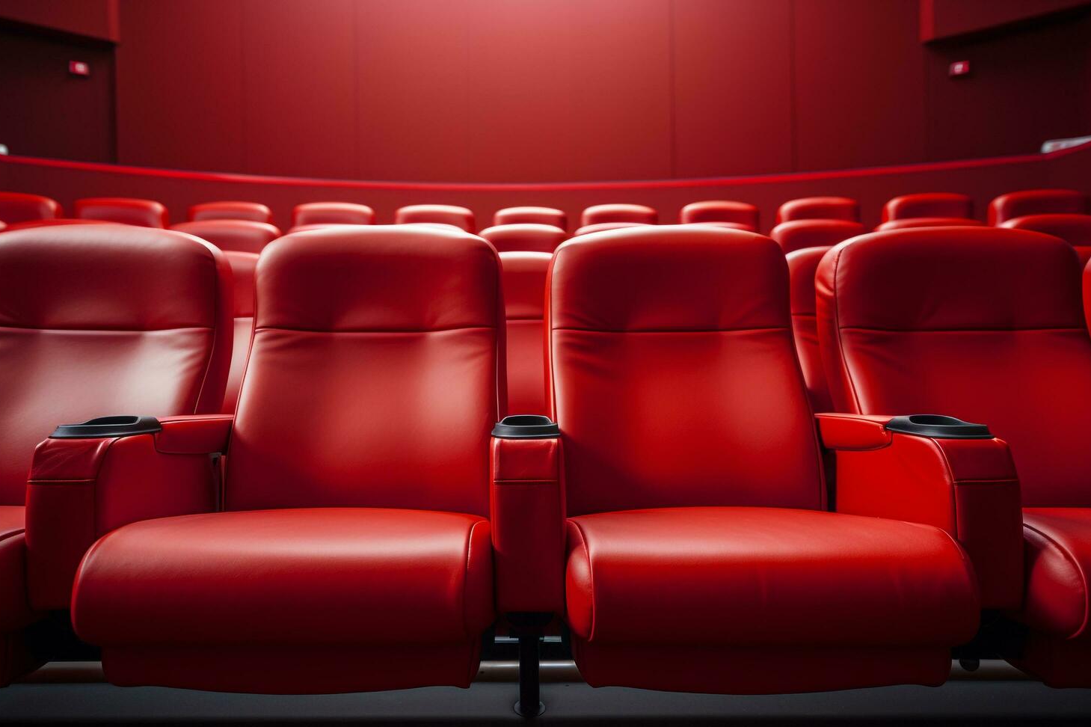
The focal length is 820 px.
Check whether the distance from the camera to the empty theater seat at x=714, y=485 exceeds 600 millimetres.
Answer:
Yes
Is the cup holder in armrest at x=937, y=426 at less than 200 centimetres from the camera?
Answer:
Yes
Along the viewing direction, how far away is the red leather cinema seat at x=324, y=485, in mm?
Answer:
1369 millimetres
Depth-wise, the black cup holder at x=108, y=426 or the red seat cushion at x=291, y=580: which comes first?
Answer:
The red seat cushion
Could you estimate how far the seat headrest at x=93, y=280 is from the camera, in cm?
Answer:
154.2 centimetres
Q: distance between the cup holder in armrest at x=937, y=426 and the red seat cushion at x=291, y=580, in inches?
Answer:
34.4 inches
